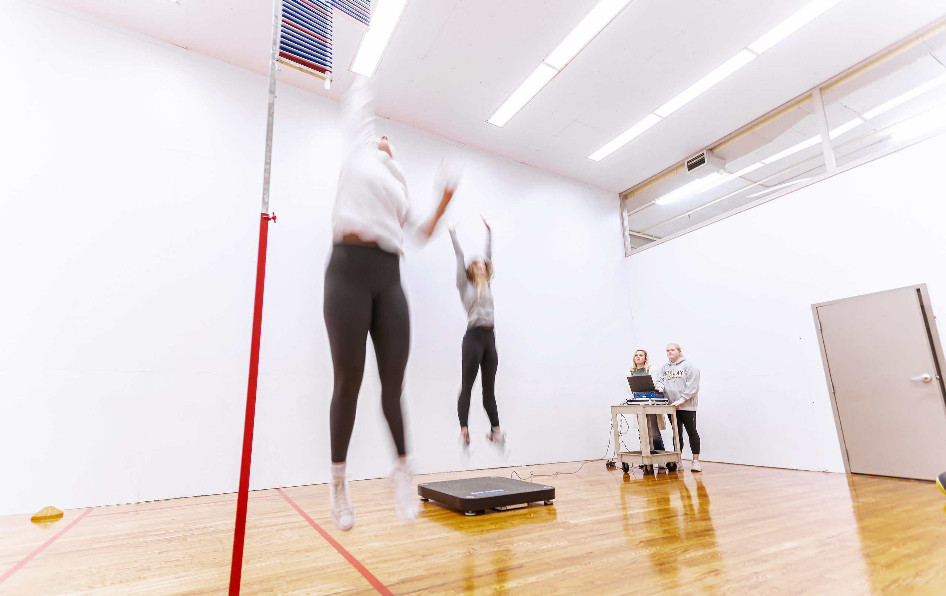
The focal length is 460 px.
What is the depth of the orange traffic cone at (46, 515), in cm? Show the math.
Opposite edges: (31, 517), (63, 513)
Actual size: about 22.5 cm
Size in pixels = sqrt((63 - 31)^2 + (517 - 513)^2) = 32 px
Depth = focal length * actual size / size in pixels = 460 * 22.5 / 32 = 323.4 cm
